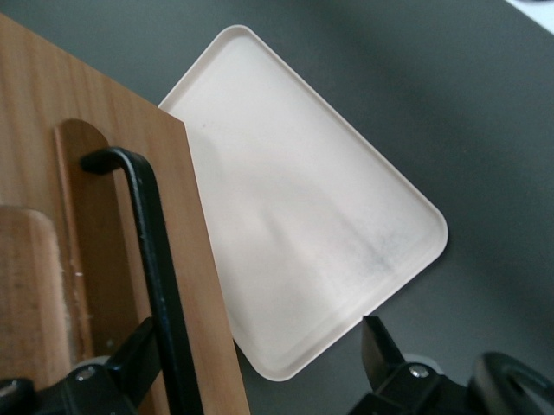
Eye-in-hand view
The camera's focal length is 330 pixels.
> relative position of the handle at (154,251) wrt fingertips in gripper coords
left by 42 mm, up by 37 mm, back by 13 mm
